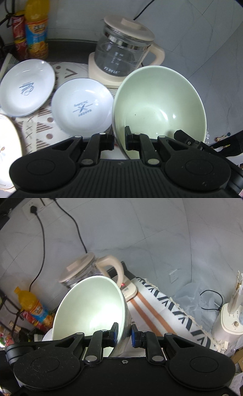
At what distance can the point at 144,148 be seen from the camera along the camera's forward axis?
2.94 inches

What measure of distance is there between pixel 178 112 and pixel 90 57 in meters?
0.336

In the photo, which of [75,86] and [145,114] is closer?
[145,114]

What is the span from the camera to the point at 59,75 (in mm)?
316

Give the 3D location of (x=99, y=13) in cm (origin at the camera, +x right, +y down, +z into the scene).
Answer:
(-7.0, -30.9, 30.1)

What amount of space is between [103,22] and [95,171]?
43.8 cm

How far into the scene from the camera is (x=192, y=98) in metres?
0.169

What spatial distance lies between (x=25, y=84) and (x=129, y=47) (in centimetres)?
32.6

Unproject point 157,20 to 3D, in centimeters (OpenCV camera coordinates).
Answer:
(14.8, -32.5, 35.1)

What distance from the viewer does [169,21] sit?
34.9cm

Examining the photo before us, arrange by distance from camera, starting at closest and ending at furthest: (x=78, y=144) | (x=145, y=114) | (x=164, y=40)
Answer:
1. (x=78, y=144)
2. (x=145, y=114)
3. (x=164, y=40)

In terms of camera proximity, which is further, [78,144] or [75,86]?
[75,86]

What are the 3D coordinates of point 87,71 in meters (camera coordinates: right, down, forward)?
(-0.109, -0.102, 0.363)

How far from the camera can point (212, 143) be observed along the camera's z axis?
56.4cm

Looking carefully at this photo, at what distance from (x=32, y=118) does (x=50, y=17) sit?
34.3 centimetres

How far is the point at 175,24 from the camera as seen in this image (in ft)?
1.180

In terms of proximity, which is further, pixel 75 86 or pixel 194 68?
pixel 194 68

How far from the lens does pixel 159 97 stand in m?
0.195

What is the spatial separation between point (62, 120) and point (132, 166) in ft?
0.838

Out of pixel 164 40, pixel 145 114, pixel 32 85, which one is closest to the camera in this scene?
pixel 145 114

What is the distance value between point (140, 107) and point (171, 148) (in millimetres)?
129

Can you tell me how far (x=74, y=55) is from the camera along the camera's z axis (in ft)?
1.230

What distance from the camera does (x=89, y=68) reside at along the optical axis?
13.95 inches
